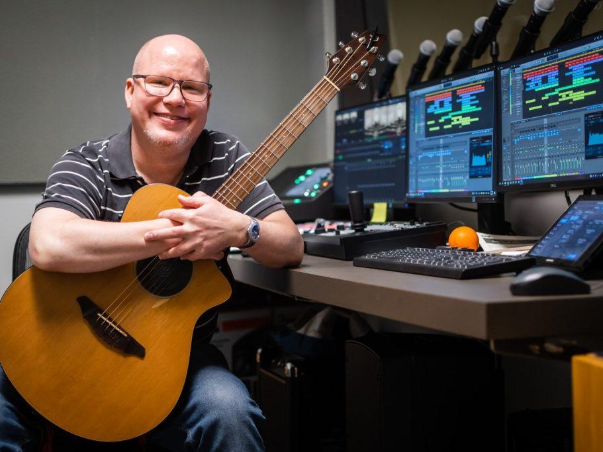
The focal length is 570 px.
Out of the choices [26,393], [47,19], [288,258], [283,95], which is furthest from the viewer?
[283,95]

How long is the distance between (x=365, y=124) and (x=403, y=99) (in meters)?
0.21

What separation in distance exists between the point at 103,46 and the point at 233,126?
677 millimetres

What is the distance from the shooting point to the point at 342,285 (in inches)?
45.7

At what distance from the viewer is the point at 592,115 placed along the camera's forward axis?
134 centimetres

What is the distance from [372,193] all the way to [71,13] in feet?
4.78

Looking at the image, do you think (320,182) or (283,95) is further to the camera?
(283,95)

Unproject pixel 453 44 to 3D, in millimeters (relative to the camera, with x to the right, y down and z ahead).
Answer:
(546, -654, 2053)

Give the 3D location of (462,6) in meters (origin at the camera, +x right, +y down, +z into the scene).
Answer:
(0.62, -0.85, 2.20)

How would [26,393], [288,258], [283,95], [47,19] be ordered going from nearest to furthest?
1. [26,393]
2. [288,258]
3. [47,19]
4. [283,95]

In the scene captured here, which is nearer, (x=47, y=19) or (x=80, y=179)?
(x=80, y=179)

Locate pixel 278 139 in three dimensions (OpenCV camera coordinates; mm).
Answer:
(-58, -222, 1467)

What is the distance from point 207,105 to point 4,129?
1138 millimetres

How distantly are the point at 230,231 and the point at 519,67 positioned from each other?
35.9 inches

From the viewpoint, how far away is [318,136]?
115 inches

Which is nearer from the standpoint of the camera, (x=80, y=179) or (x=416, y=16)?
(x=80, y=179)

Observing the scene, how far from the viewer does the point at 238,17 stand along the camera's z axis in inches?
108

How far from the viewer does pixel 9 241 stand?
226cm

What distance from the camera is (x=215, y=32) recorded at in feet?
8.86

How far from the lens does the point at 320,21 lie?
2.81m

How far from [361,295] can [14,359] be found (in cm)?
74

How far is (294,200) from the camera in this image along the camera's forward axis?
2365mm

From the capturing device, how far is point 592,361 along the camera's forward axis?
783mm
